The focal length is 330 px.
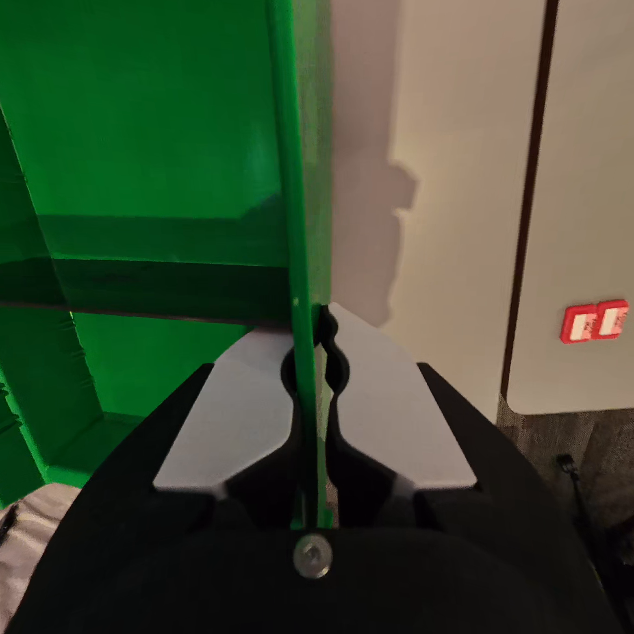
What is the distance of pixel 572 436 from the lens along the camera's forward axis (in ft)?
4.116

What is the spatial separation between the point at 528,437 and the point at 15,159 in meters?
1.585

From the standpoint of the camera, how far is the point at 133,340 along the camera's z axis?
0.691ft

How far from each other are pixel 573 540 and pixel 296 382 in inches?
2.91

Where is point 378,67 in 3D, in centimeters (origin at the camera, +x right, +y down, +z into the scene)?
(3.4, -13.7, 18.4)

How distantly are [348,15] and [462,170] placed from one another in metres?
0.103

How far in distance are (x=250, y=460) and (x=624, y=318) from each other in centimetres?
34.3

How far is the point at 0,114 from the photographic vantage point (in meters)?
0.173

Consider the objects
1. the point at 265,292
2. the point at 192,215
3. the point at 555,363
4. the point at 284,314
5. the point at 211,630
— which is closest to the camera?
the point at 211,630

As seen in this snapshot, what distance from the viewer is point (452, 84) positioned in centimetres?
18.6

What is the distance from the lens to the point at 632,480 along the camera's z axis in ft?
4.403

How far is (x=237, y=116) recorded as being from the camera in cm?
15.0

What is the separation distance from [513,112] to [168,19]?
181 mm

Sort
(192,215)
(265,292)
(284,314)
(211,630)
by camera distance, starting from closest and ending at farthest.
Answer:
1. (211,630)
2. (284,314)
3. (265,292)
4. (192,215)

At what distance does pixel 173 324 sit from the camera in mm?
197

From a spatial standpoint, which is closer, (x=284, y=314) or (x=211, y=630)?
(x=211, y=630)

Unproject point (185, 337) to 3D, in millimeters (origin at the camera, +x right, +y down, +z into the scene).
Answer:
(-79, 12, 197)

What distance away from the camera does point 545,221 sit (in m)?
0.246

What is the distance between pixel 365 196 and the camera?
0.217m

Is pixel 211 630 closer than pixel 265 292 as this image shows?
Yes

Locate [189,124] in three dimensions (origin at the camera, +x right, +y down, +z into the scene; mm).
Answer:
(-60, -90, 156)

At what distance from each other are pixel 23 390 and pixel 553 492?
5.934ft
